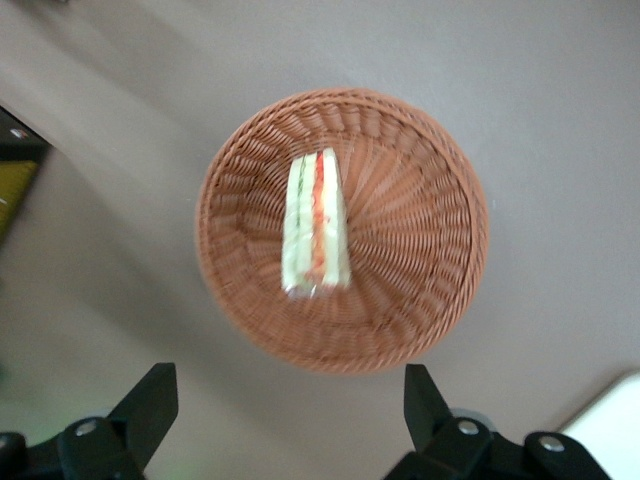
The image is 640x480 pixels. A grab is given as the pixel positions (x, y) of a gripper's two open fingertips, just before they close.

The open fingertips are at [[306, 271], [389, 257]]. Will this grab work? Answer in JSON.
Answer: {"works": false, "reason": "finger_hits_object"}

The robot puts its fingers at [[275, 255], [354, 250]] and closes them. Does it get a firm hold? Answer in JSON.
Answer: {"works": true}

